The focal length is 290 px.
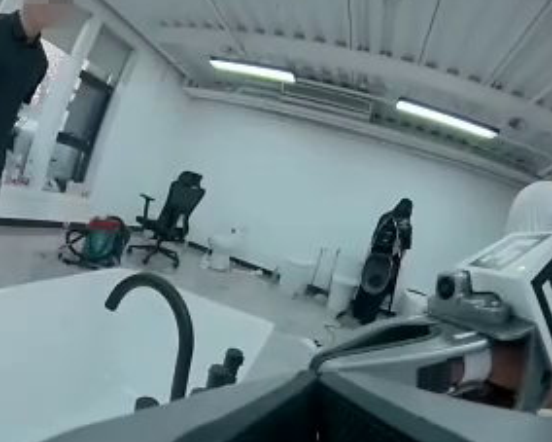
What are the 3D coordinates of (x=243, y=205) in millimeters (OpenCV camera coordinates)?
(-497, -242, 4524)

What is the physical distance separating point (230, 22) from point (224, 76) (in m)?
1.404

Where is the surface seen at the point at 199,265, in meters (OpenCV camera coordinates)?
(-1.064, 0.612, 3.993)

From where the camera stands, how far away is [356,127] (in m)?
3.850

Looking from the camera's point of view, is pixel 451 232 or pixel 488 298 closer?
pixel 488 298

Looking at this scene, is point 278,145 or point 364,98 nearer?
point 364,98

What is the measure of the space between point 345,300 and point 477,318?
3678 millimetres

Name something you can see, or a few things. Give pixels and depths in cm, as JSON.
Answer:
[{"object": "faucet", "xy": [185, 345], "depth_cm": 42.3}]

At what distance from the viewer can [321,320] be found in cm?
309.5

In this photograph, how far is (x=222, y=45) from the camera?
10.422ft

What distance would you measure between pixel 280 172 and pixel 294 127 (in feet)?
2.375

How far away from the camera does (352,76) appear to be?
11.049ft

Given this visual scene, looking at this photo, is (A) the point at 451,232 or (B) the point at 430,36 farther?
(A) the point at 451,232

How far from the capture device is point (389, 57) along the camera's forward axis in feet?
8.674

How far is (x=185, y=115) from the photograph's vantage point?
15.921ft

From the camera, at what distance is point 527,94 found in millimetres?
2149

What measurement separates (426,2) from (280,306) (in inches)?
127.42

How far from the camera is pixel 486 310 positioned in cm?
15.7
